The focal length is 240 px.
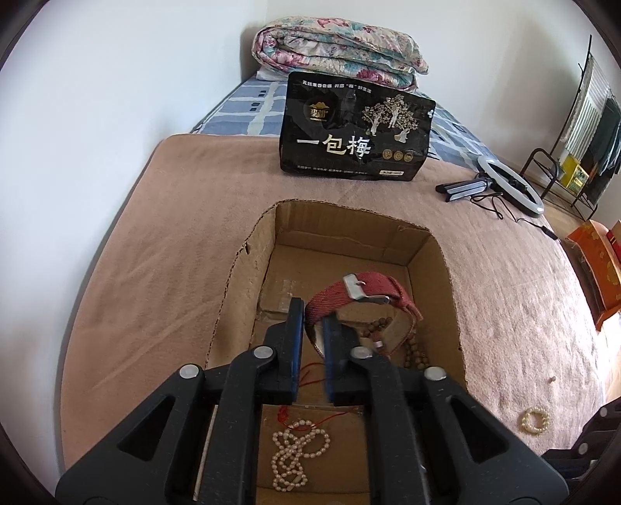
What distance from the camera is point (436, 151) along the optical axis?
21.06 inches

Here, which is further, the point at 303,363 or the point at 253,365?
the point at 303,363

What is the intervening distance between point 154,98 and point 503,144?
2.250 metres

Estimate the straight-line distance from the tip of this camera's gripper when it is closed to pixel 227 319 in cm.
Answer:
6.2

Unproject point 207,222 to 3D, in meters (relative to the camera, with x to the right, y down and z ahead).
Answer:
(-0.124, -0.027, 0.266)

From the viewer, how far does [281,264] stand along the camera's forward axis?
0.239 m

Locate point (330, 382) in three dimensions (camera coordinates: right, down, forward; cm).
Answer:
(0.6, 4.3, 6.6)

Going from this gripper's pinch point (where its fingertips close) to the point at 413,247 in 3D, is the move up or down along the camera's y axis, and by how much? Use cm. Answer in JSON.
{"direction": "up", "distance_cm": 3.3}

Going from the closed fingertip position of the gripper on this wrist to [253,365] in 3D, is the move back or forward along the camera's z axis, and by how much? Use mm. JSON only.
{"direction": "back", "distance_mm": 61}

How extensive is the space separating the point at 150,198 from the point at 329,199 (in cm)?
25.5

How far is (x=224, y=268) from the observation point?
23.1 cm

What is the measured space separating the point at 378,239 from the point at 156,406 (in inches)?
8.97

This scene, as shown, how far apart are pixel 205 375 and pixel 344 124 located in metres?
0.326

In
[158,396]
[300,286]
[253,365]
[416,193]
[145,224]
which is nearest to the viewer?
[158,396]

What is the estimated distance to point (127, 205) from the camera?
0.863ft

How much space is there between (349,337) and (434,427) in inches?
1.89

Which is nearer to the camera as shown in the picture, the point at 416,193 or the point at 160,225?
the point at 160,225

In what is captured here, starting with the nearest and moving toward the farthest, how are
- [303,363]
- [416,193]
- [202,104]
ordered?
[303,363] → [416,193] → [202,104]

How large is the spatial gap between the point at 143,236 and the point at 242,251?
0.167m

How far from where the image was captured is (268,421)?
0.144 metres

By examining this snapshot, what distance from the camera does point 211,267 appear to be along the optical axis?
0.754 feet

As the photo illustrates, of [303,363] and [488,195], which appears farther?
[488,195]

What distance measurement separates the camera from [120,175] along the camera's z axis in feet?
0.845

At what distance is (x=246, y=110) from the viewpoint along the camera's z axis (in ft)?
1.828

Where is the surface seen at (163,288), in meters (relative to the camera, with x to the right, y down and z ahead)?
(-0.148, 0.043, 0.205)

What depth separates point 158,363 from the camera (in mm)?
158

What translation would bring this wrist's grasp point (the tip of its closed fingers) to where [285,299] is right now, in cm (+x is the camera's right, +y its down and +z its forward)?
(-2.3, 1.5, 8.4)
